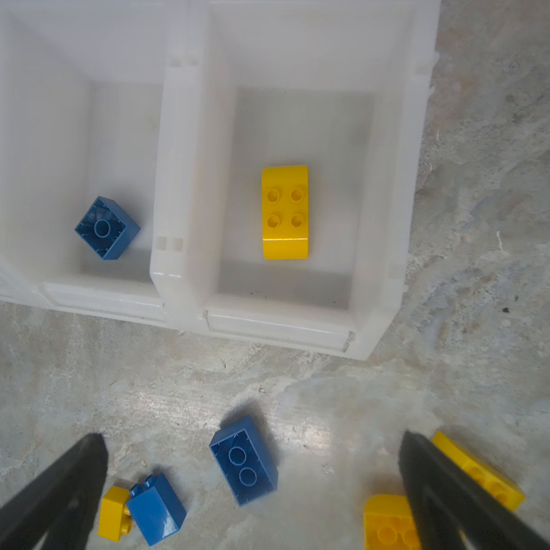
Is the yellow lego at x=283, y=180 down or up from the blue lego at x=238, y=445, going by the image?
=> Up
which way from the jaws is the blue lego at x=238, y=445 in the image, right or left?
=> Left
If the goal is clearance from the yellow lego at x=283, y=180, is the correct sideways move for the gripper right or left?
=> Left
